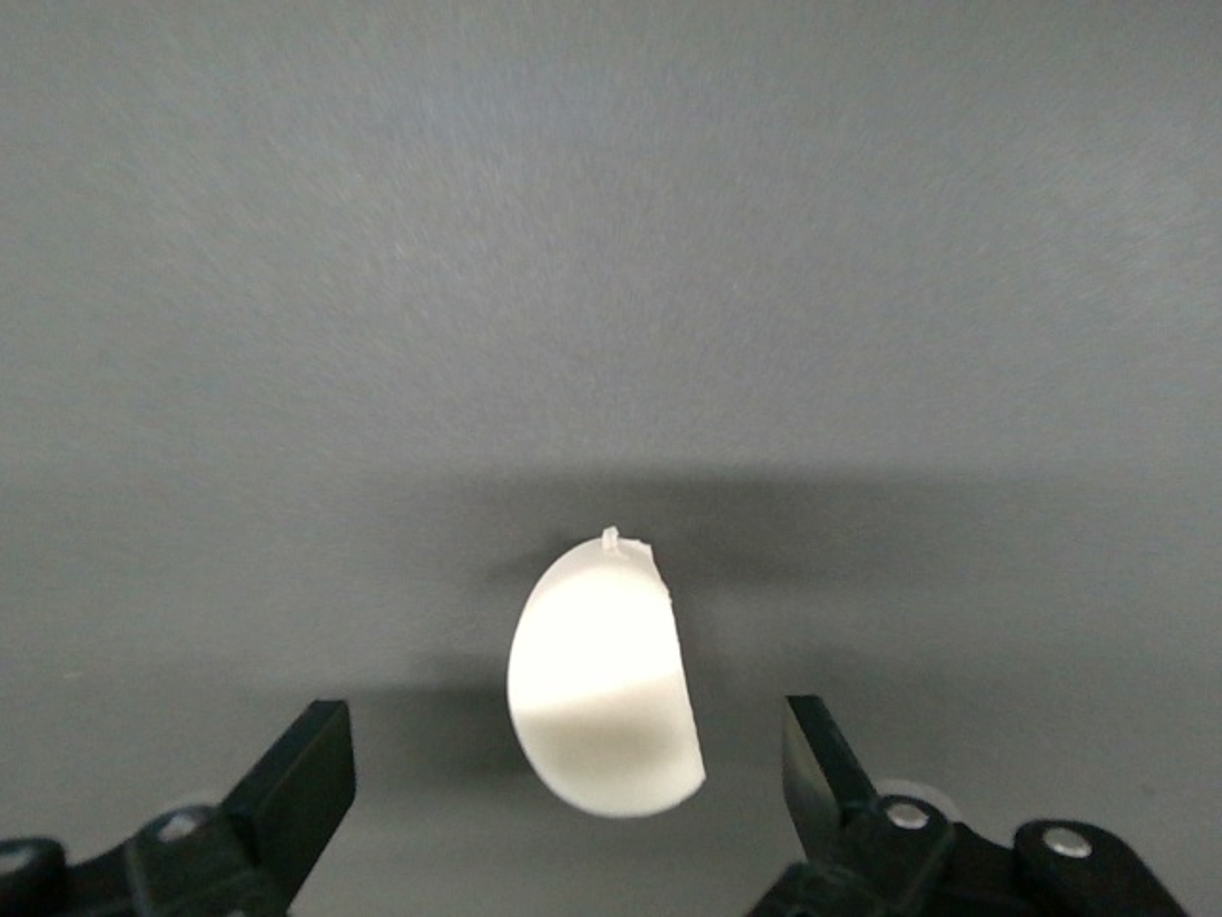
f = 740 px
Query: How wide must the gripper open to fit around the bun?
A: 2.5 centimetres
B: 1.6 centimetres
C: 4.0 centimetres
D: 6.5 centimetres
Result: C: 4.0 centimetres
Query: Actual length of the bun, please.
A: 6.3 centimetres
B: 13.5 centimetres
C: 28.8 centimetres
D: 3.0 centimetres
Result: A: 6.3 centimetres
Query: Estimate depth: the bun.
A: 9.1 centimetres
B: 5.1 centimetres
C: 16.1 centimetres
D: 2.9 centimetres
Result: C: 16.1 centimetres
